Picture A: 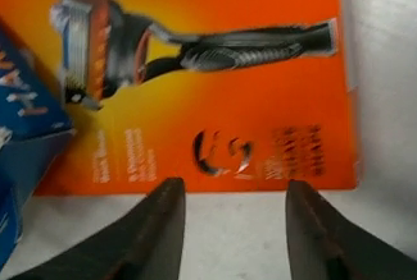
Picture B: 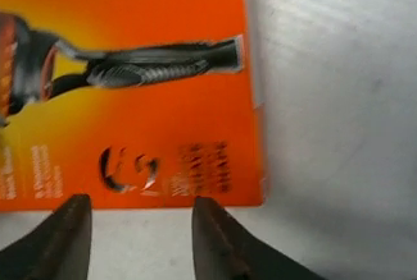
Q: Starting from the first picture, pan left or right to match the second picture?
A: right
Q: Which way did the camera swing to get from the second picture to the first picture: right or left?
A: left
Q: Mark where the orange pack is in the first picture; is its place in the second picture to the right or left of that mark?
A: left
